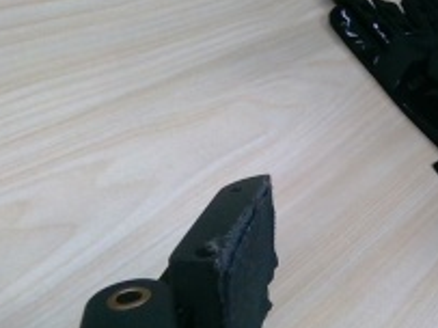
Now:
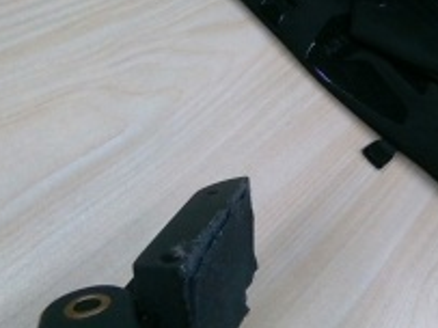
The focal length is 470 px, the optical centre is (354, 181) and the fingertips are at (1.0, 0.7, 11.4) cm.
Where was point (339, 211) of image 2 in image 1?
[412, 210]
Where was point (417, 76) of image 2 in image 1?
out of view
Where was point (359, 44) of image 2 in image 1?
[433, 83]
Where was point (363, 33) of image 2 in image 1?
[436, 75]
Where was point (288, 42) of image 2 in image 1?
[379, 78]
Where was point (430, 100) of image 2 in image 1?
out of view
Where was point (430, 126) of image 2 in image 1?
out of view
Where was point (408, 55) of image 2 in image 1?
out of view
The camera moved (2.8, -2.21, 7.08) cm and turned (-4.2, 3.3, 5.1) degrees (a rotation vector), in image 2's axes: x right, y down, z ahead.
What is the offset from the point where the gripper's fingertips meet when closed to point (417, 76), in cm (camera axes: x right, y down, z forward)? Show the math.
Match in image 1: out of view, so can't triangulate
Depth ≈ 27.4 cm
Right of the camera = (x - centre x) * depth / focal length = (417 - 354) * 27.4 / 470 = 3.7 cm
Down from the camera = (y - centre y) * depth / focal length = (76 - 181) * 27.4 / 470 = -6.1 cm
Offset = (right, down, depth) - fingertips = (3.7, -6.1, 27.4) - (1.0, 0.7, 11.4) = (2.7, -6.8, 16.0) cm
Between the fingers? no
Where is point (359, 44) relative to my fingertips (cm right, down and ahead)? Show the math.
Match in image 1: (433, 83)
Lens distortion: small
Corrected for the turn = (433, 83) rotated by (4.2, -3.3, -5.1) degrees = (396, 42)
Parallax in x = 396 - 359 = 37 px
Pixels from centre = 396 - 354 = 42 px
Depth = (focal length * move right - pixels from centre * move ahead) / parallax = (470 * 2.8 - 42 * 7.08) / 37 = (1316 - 297.36) / 37 = 1018.64 / 37 = 27.5 cm
Right of the camera = (x - centre x) * depth / focal length = (359 - 354) * 27.5 / 470 = 0.3 cm
Down from the camera = (y - centre y) * depth / focal length = (44 - 181) * 27.5 / 470 = -8.0 cm
Offset = (right, down, depth) - fingertips = (0.3, -8.0, 27.5) - (1.0, 0.7, 11.4) = (-0.7, -8.7, 16.1) cm
Between the fingers? no
